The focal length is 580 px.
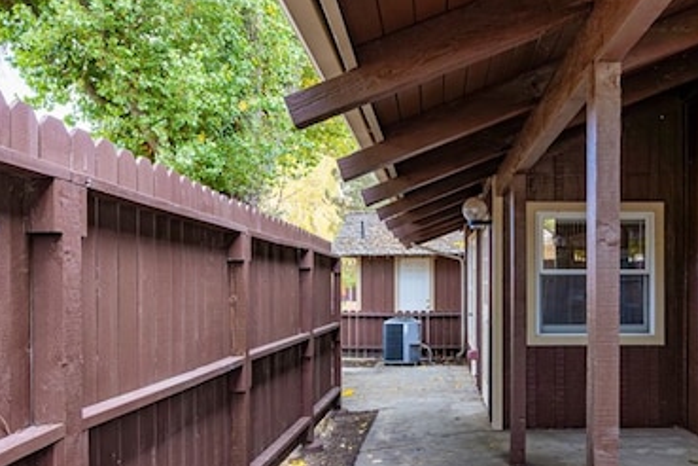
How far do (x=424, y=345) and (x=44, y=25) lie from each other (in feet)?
28.3

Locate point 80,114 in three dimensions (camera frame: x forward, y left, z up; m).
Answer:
(10.47, 4.24, 1.87)

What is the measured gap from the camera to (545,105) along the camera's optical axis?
3.53 meters

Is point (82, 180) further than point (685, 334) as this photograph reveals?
No

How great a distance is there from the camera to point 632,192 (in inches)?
218

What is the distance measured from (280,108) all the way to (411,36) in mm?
8646

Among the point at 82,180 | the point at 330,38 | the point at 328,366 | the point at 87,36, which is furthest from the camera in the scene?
the point at 87,36

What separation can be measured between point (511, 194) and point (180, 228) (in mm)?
2849

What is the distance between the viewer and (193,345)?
319 centimetres

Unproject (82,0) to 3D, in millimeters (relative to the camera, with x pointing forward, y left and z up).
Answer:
(9821, 3887, 3432)

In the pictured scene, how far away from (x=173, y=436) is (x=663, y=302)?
4.68m

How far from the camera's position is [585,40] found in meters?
2.61

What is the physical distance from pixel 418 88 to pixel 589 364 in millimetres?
2027

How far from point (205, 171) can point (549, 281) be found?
6217 mm

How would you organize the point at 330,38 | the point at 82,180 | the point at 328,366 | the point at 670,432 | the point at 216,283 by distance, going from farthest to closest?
1. the point at 328,366
2. the point at 670,432
3. the point at 216,283
4. the point at 330,38
5. the point at 82,180

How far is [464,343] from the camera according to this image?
12.4m

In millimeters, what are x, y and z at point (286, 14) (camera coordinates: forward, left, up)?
(2515, 233, 879)

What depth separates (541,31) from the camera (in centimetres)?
269

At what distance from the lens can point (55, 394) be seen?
6.38ft

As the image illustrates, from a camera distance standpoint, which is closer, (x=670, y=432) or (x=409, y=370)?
(x=670, y=432)

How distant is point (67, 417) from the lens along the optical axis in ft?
6.49

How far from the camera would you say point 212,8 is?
406 inches

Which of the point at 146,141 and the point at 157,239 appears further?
the point at 146,141
